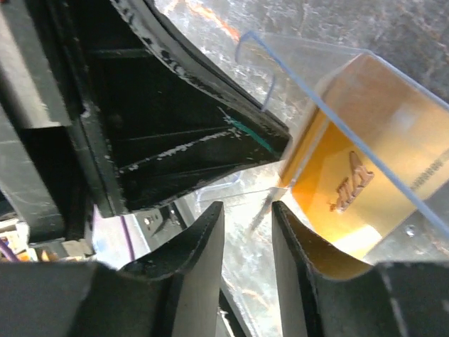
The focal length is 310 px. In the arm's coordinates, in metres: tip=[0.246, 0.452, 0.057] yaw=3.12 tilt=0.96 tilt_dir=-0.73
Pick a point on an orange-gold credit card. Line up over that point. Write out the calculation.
Orange-gold credit card: at (353, 204)
Where the gripper would land: (307, 183)
Offset right in the image ≈ 0.031 m
Offset up in the image ≈ -0.002 m
Image right, in the arm's axes = (cos(yaw), sin(yaw)) = (cos(3.12), sin(3.12)) = (-1.000, 0.022)
Image up, in the arm's axes = (-sin(yaw), cos(yaw)) = (-0.022, -1.000)
Move = offset right × image right + offset up × image up = 0.031 × (-1.000, 0.022) + (-0.002) × (-0.022, -1.000) = (-0.031, 0.003) m
Target = tip + move = (0.246, 0.452) + (-0.031, 0.003) = (0.215, 0.455) m
Length of the move = √((-0.031)² + 0.003²) = 0.031 m
Already lined up (within 0.02 m)? 0.031 ≥ 0.02, so no
